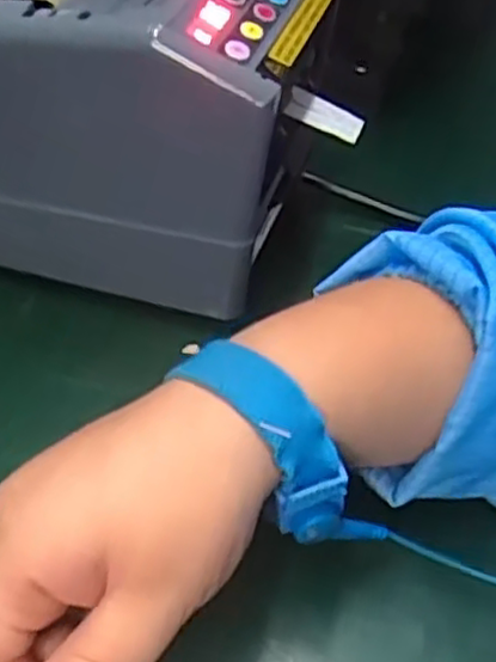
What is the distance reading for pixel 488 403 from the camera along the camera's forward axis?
253 mm

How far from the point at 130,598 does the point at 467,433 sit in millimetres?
118

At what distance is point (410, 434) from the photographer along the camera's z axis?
262mm

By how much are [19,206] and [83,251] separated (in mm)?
34

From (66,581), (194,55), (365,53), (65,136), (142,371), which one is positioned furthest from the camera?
(365,53)

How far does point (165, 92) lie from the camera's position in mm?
295

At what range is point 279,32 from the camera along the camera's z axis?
30.8 centimetres

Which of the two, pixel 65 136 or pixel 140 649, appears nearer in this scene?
pixel 140 649

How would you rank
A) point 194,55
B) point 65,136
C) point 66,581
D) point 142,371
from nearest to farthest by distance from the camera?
1. point 66,581
2. point 194,55
3. point 65,136
4. point 142,371

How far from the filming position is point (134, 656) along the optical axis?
0.20 metres

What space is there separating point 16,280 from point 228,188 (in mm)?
127

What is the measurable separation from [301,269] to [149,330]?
0.12m

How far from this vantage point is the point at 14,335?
0.36 m

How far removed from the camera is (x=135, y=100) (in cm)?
30.0

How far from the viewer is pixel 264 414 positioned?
0.22m

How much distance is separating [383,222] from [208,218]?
0.463 feet

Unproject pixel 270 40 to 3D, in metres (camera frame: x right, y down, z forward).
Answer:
(0.008, -0.110, 0.303)

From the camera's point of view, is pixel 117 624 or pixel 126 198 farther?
pixel 126 198

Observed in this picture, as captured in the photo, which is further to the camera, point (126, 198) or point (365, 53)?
point (365, 53)

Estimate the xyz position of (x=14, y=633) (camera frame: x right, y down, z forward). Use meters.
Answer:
(-0.060, 0.079, 0.204)

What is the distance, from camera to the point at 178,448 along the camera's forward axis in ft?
0.70

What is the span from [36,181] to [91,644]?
7.93 inches

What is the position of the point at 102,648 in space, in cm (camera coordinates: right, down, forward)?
(-3.7, 8.1, 20.2)
